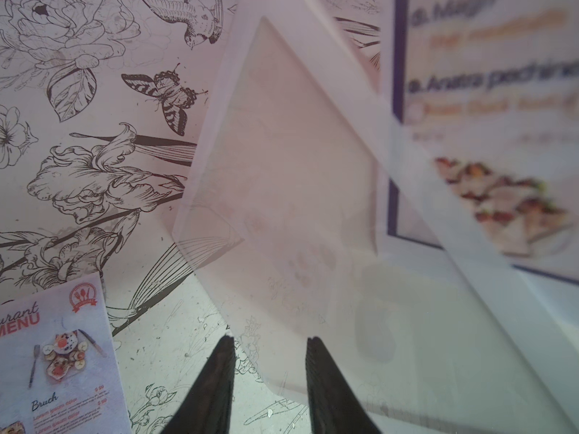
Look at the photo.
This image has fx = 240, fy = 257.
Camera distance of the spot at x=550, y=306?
roughly 66 millimeters
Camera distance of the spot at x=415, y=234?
roughly 77 millimeters
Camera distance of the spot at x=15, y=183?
roughly 209 millimeters
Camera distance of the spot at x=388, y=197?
roughly 76 millimeters
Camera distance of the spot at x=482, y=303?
roughly 75 millimeters
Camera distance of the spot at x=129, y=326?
roughly 209 millimeters
